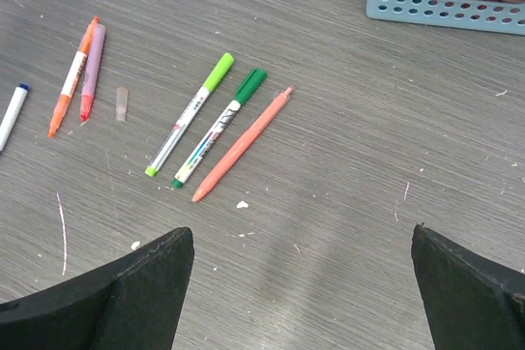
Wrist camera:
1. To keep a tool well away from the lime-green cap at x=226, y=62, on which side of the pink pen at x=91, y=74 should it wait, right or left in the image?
left
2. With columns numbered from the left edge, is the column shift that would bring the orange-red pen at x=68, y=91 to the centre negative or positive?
positive
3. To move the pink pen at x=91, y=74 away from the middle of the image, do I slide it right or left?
left
